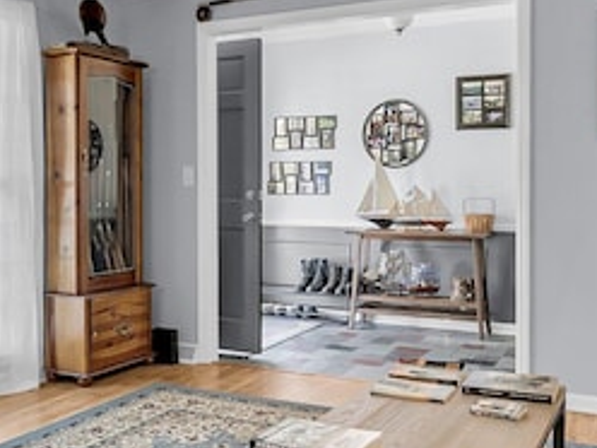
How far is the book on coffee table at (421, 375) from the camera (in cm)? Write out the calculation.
Endpoints: (389, 367), (464, 377)
Real size ≈ 25.7 cm
Size in the image = √((464 − 389)² + (377 − 367)²) = 76 px
Focal length ≈ 750 px
Distance = focal length × real size ÷ size in the image = 750 × 25.7 ÷ 76 = 253.6 cm
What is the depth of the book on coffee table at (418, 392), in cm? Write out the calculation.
Endpoints: (371, 386), (453, 395)
Real size ≈ 25.9 cm
Size in the image = √((453 − 371)² + (395 − 386)²) = 82 px
Distance = focal length × real size ÷ size in the image = 750 × 25.9 ÷ 82 = 236.9 cm
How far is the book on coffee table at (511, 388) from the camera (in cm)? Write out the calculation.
Endpoints: (462, 381), (561, 391)
Real size ≈ 31.5 cm
Size in the image = √((561 − 462)² + (391 − 381)²) = 100 px
Distance = focal length × real size ÷ size in the image = 750 × 31.5 ÷ 100 = 236.2 cm
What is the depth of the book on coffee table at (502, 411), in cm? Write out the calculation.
Endpoints: (470, 405), (527, 413)
Real size ≈ 16.6 cm
Size in the image = √((527 − 470)² + (413 − 405)²) = 58 px
Distance = focal length × real size ÷ size in the image = 750 × 16.6 ÷ 58 = 214.7 cm
